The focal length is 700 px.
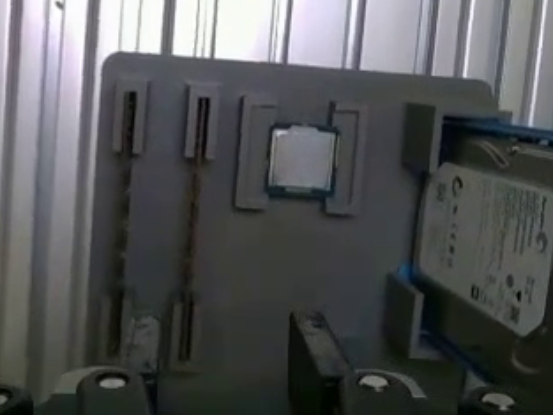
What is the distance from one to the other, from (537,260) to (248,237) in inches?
5.74

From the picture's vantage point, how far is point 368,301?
0.391m

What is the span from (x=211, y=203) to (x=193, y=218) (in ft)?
0.039

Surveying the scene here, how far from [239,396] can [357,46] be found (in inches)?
7.79

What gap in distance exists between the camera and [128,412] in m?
0.105

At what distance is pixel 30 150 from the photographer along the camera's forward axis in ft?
1.162

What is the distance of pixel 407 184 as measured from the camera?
38.2 centimetres

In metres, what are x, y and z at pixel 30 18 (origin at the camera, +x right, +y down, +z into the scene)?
(-0.126, -0.097, 0.341)

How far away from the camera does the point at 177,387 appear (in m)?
0.381

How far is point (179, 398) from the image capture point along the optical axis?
0.382 metres

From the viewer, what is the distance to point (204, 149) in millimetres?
346

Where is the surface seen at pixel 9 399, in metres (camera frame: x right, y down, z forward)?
(-0.041, 0.030, 0.106)

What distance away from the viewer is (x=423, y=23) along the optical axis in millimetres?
379

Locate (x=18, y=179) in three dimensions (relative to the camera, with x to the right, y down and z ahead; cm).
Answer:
(-13.6, -1.4, 35.6)

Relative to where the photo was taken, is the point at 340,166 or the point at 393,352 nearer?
the point at 340,166

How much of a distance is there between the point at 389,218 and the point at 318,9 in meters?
0.116

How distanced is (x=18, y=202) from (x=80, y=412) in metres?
0.276

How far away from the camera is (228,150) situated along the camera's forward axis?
360 mm

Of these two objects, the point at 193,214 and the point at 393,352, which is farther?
the point at 393,352

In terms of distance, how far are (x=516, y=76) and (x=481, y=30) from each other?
0.032 m
